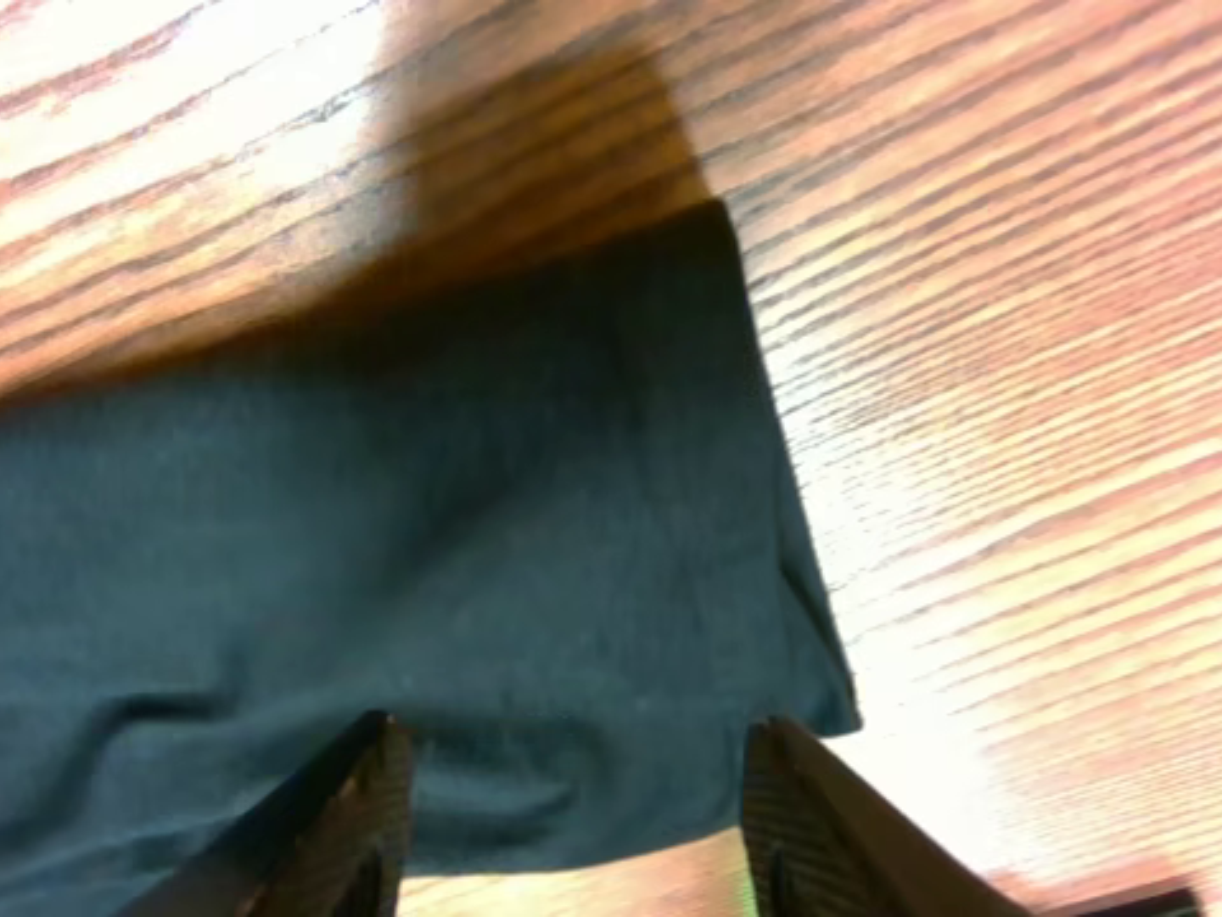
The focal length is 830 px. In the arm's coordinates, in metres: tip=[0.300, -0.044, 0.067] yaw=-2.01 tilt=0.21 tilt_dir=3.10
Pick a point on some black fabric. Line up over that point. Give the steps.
Black fabric: pixel (446, 523)
Where the gripper would land: (543, 424)
Offset right in the image ≈ -0.019 m
Offset up in the image ≈ -0.020 m
Image right, in the arm's axes = (cos(yaw), sin(yaw)) = (cos(-2.01), sin(-2.01)) = (-0.425, -0.905)
Image up, in the arm's axes = (-sin(yaw), cos(yaw)) = (0.905, -0.425)
Move = offset right · image right + offset up · image up = -0.019 · (-0.425, -0.905) + (-0.020) · (0.905, -0.425) = (-0.010, 0.026) m
Target = tip + move = (0.300, -0.044) + (-0.010, 0.026) = (0.290, -0.018) m
Distance to move = √((-0.010)² + 0.026²) = 0.028 m
Lined up before moving (within 0.02 m)? 0.028 ≥ 0.02, so no
